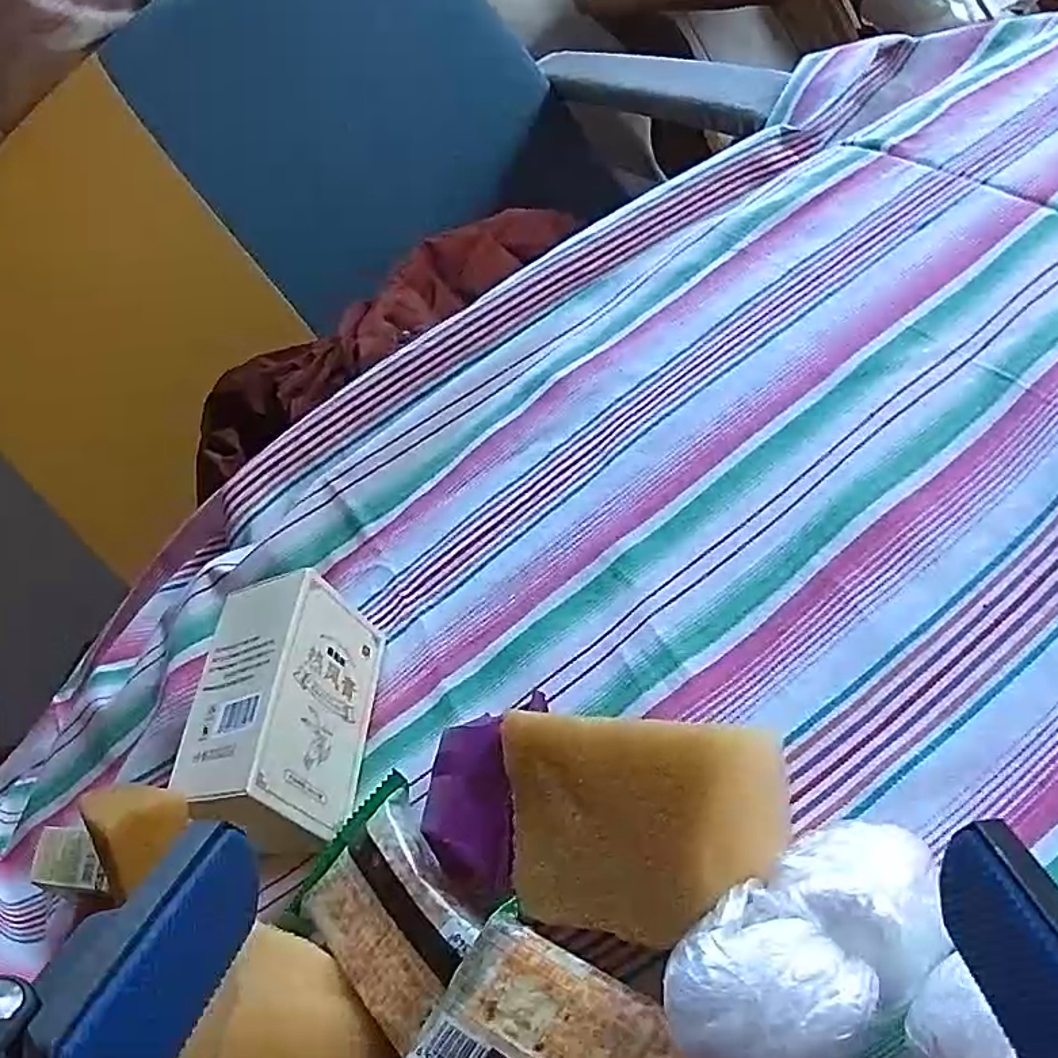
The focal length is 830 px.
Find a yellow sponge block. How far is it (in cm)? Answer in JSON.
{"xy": [641, 817], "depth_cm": 19.1}
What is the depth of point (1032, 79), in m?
0.372
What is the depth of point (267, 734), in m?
0.270
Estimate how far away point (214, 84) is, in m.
0.703
